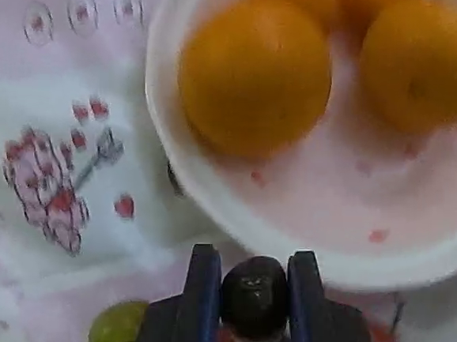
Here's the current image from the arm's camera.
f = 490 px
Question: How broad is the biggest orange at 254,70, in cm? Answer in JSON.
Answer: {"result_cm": 6.5}

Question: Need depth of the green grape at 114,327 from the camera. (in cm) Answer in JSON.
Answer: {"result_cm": 17.1}

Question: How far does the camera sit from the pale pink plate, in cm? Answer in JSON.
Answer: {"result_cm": 21.9}

